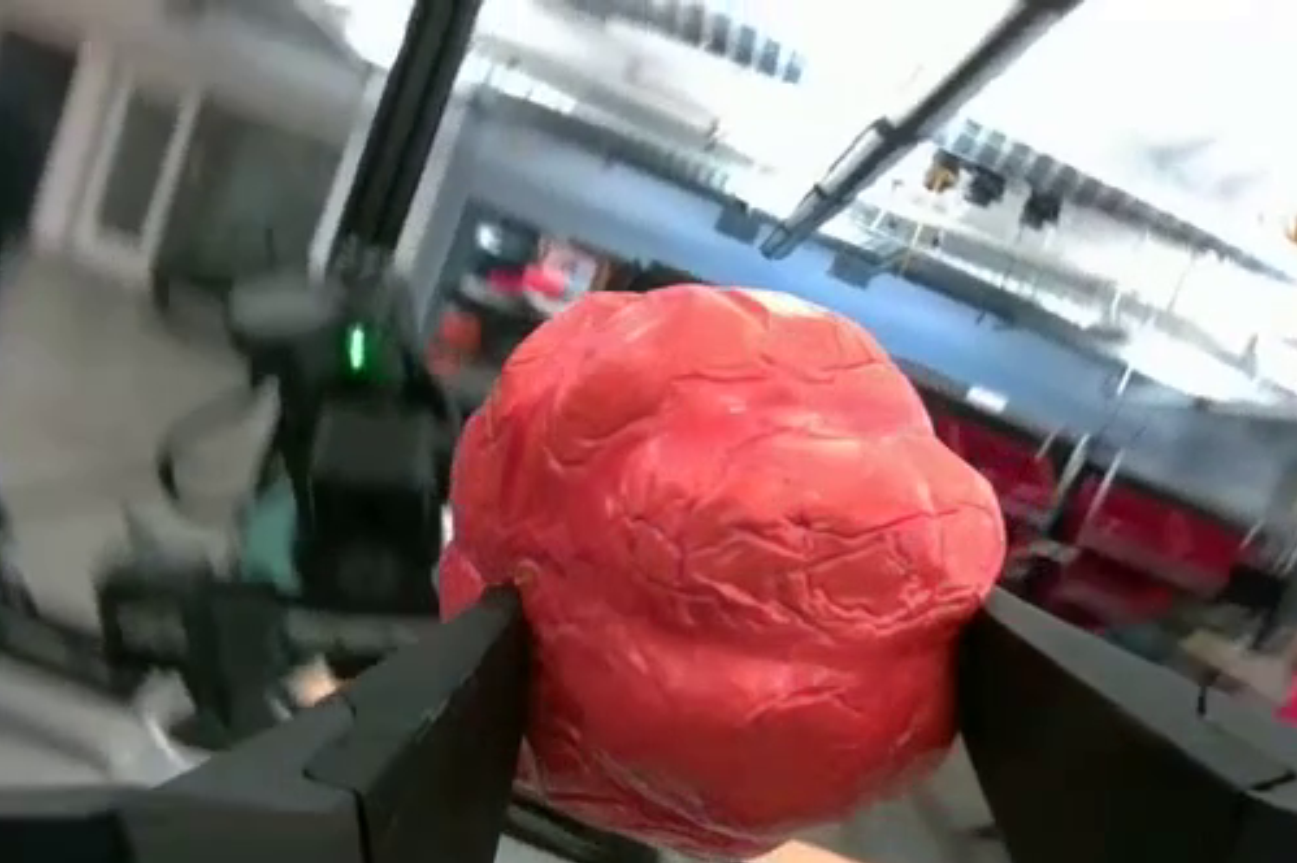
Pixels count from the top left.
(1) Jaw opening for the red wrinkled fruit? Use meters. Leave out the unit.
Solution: 0.066
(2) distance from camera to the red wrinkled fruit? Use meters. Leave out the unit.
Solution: 0.093
